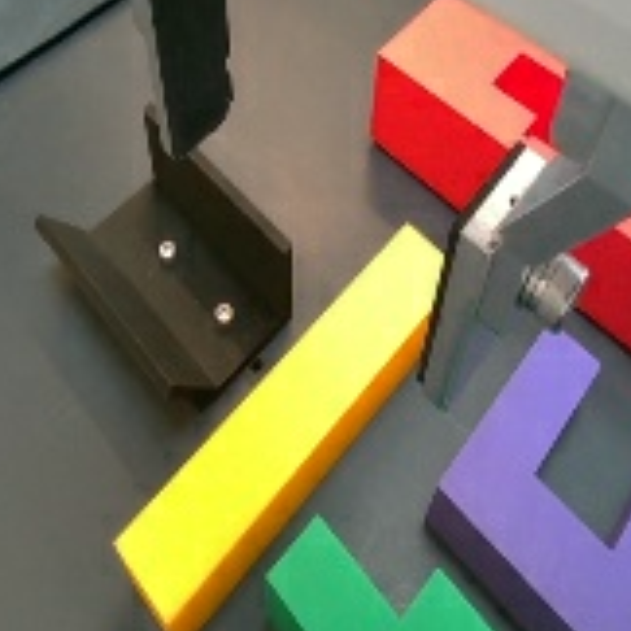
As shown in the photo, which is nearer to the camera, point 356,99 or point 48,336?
point 48,336

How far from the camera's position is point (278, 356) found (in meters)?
0.343

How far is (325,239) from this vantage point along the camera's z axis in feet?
1.262

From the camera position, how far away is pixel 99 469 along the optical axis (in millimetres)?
306

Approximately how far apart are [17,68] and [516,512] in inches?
16.28

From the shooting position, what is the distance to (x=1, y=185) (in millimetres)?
395

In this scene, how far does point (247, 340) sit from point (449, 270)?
0.749 feet

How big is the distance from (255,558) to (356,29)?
330 mm

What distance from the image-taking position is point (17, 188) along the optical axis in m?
0.393

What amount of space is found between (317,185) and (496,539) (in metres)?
0.210

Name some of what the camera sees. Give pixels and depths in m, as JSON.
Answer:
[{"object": "yellow bar", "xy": [290, 438], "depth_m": 0.278}, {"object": "fixture", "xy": [173, 266], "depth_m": 0.360}]

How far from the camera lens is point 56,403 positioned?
0.322m

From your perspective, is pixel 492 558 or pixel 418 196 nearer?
pixel 492 558

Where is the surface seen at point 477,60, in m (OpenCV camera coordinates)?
(0.098, -0.117, 0.384)

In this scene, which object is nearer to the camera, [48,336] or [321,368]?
[321,368]

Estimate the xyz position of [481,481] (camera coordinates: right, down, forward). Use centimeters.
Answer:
(7.6, 5.7, 28.2)

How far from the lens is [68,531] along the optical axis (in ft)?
0.951

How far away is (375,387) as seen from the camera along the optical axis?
0.307 metres
